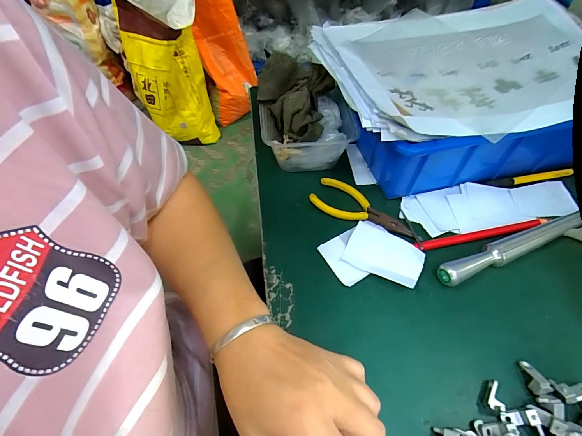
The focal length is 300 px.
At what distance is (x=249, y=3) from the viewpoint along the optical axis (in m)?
2.129

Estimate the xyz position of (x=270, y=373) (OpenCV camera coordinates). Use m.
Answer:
(-0.013, 0.100, 0.192)

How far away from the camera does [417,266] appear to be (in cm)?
29.4

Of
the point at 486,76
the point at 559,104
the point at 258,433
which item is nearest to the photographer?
the point at 258,433

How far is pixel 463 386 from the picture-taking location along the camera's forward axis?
0.240m

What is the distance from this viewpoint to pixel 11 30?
127 mm

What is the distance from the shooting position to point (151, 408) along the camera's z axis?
0.591ft

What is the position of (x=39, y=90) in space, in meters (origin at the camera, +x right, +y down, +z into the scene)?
(-0.116, -0.059, 0.136)

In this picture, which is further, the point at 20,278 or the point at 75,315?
the point at 75,315

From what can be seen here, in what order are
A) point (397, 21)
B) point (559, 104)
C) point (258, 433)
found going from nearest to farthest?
point (258, 433) < point (559, 104) < point (397, 21)

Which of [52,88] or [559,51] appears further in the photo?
[559,51]

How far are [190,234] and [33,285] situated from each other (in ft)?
0.430

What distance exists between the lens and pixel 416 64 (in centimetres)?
33.3

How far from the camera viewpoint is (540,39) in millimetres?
346

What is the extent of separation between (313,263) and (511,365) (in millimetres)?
187

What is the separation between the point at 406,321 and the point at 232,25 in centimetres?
179.0

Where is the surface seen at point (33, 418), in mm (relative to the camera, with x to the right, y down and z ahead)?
(-115, 89, 132)

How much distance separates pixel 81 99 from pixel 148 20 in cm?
148.4

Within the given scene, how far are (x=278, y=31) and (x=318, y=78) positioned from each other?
6.605 ft

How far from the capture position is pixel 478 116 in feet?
0.955

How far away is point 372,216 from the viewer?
0.331 m

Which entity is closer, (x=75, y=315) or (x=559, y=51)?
(x=75, y=315)

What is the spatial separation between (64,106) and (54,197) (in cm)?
4.6
